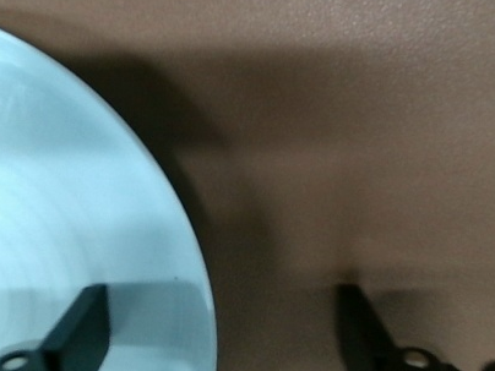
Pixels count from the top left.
> Is the tool tip left of the pale blue plate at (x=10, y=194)?
Options: Yes | No
No
